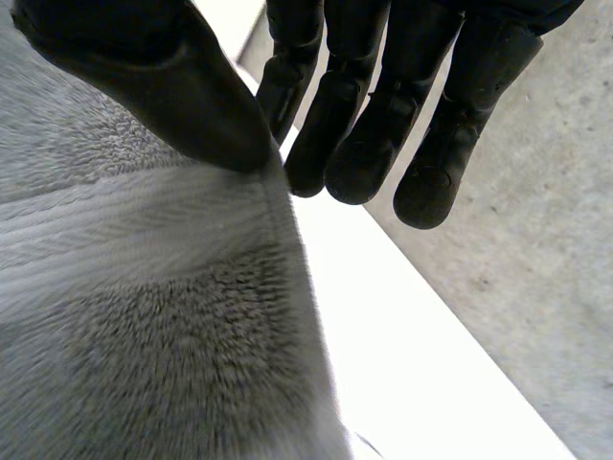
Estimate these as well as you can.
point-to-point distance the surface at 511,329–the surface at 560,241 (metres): 0.152
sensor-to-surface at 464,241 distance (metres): 0.626
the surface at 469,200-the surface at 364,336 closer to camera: surface at 364,336
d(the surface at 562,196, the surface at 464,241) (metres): 0.154
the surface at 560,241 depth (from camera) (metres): 0.537
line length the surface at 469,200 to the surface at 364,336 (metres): 0.290
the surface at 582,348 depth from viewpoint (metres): 0.525
